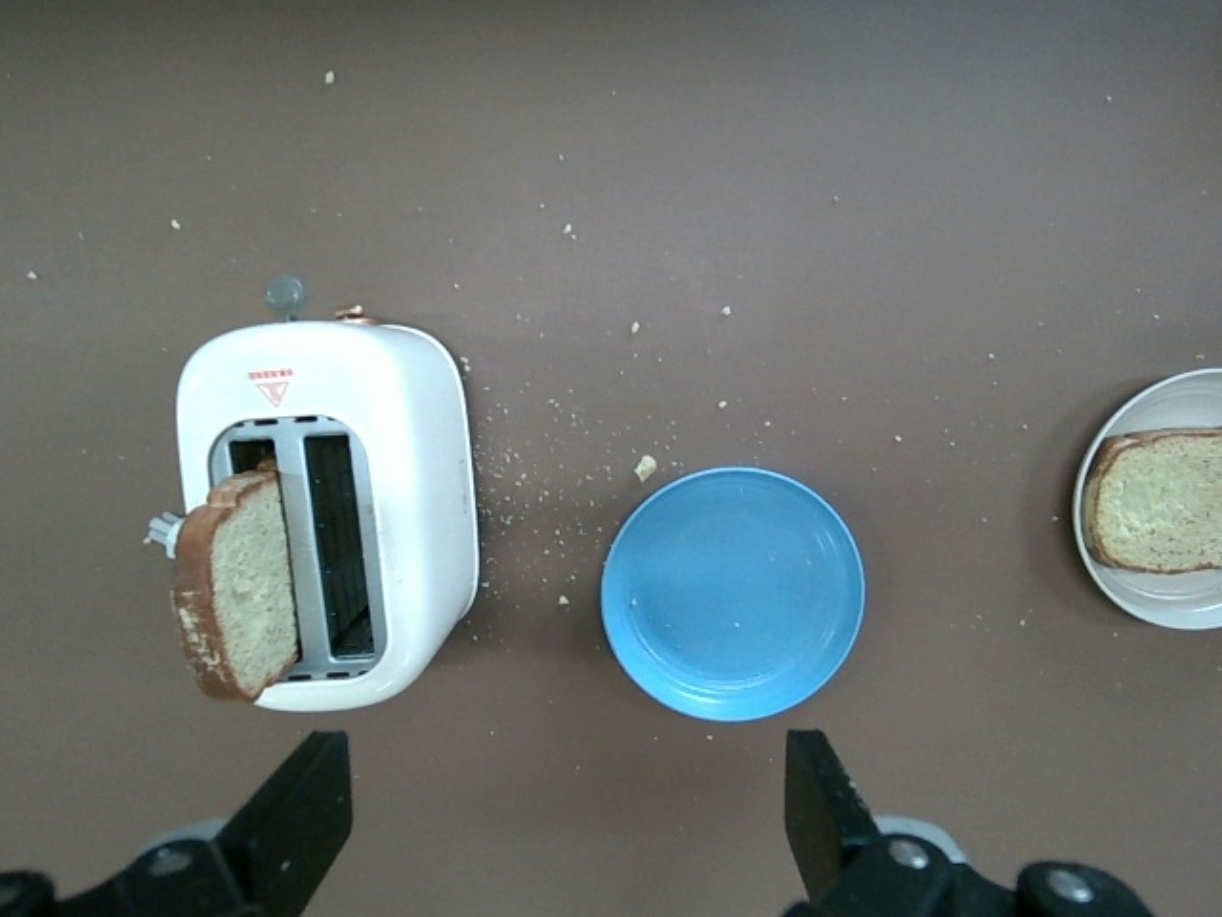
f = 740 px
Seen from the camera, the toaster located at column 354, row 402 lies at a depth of 0.40 meters.
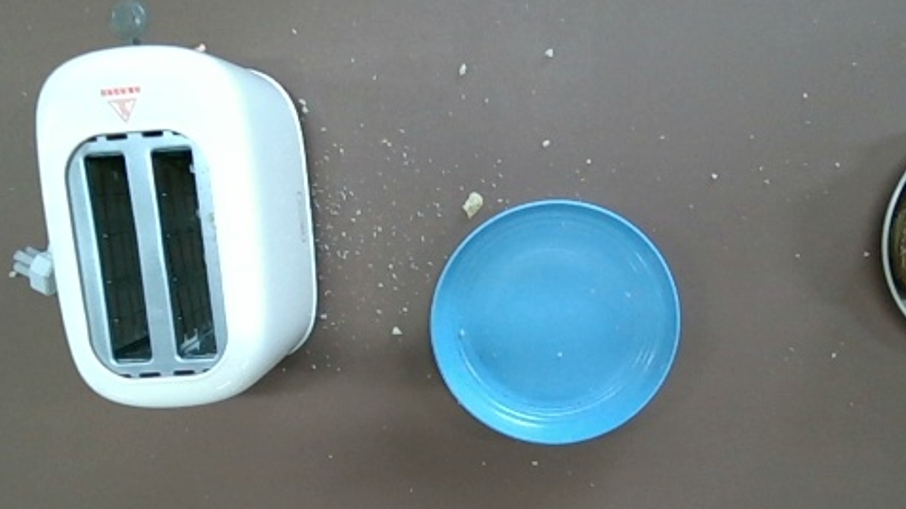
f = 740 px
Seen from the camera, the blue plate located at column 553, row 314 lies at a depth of 0.60 meters.
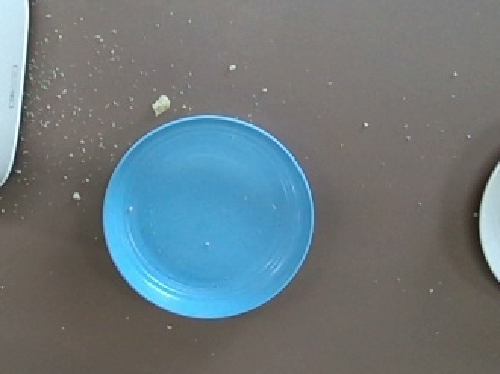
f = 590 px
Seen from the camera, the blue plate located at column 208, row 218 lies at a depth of 0.57 meters.
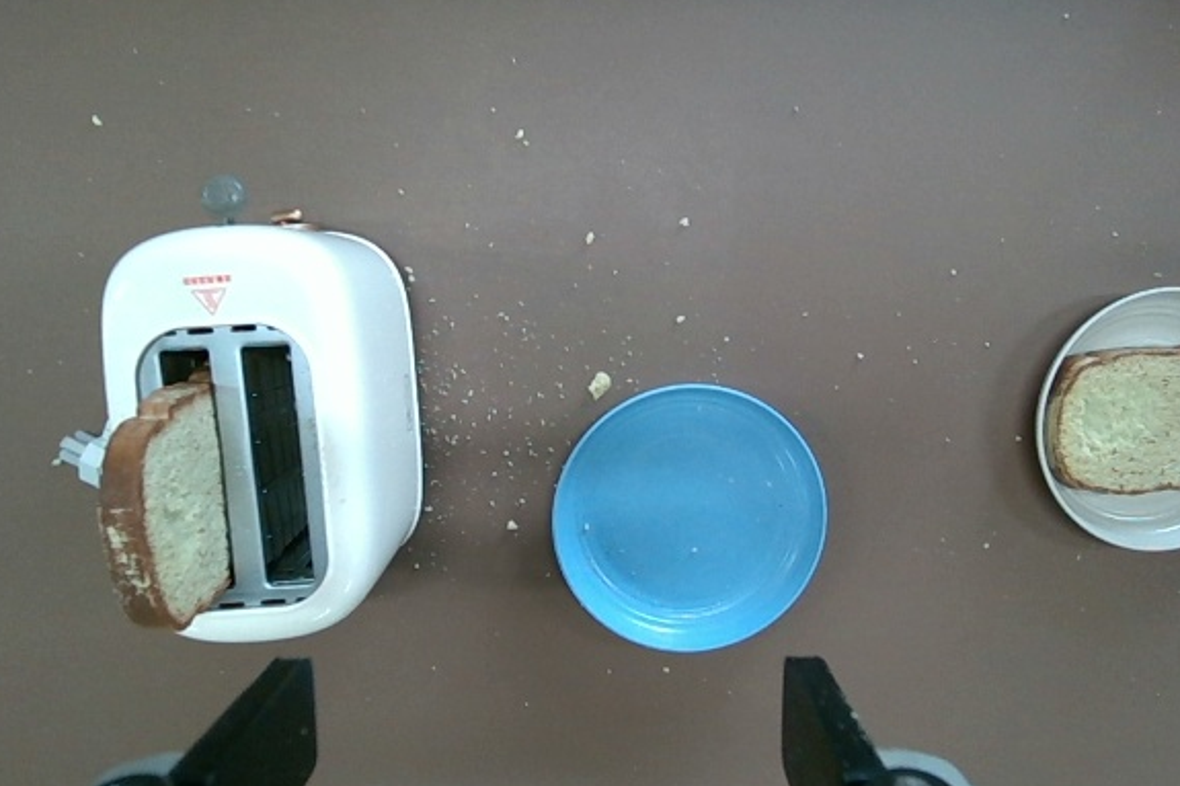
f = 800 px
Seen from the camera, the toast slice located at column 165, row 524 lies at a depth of 0.35 meters.
